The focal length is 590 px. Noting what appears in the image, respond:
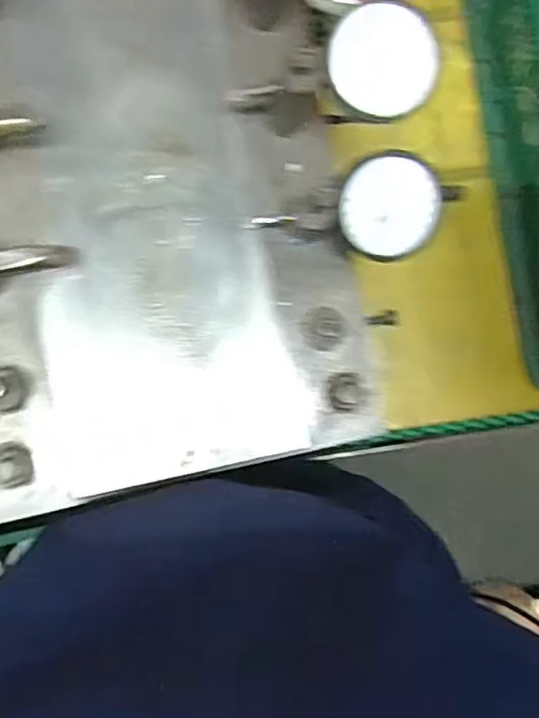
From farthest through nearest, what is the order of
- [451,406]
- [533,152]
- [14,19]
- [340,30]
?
[451,406]
[533,152]
[14,19]
[340,30]

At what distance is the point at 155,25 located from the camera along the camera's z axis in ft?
1.048

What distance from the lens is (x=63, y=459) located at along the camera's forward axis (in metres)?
0.310

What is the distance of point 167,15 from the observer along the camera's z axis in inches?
12.56

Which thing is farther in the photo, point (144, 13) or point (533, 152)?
point (533, 152)

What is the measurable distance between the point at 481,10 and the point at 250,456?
43.6cm

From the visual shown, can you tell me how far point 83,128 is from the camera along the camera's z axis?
1.019 feet

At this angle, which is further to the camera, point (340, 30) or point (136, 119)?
point (136, 119)

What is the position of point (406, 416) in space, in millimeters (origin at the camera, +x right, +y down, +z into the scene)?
(114, 48, 492)

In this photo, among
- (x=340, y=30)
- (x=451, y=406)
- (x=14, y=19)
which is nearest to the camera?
(x=340, y=30)

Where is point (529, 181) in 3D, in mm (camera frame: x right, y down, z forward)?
(199, -136, 454)

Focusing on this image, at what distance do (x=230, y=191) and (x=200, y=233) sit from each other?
0.093ft

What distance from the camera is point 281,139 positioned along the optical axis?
331 mm

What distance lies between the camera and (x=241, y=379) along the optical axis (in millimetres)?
317

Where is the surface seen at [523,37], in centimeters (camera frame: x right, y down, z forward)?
(18.7, -23.7, 43.6)

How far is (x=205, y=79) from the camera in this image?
0.318m

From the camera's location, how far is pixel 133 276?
12.12 inches

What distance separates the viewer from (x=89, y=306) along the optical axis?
307 millimetres

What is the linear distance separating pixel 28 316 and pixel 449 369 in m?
0.335

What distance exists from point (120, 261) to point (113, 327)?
0.034 m

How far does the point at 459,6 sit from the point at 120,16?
12.57 inches

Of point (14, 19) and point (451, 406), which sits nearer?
point (14, 19)

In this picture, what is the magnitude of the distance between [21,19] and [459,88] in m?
0.348
